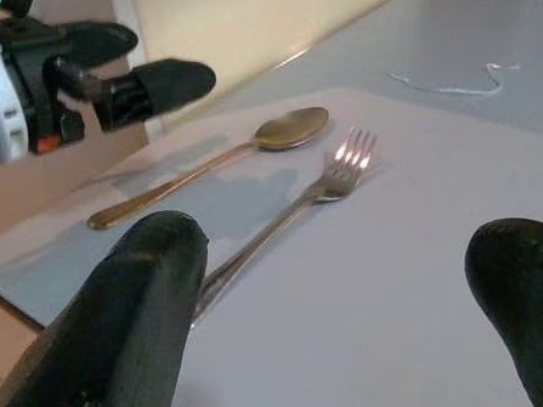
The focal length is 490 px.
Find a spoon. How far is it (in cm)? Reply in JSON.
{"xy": [288, 131], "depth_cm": 36.7}
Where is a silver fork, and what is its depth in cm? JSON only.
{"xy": [345, 170], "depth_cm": 31.6}
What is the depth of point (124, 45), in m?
0.267
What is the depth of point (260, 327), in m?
0.229
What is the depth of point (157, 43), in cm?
37.0
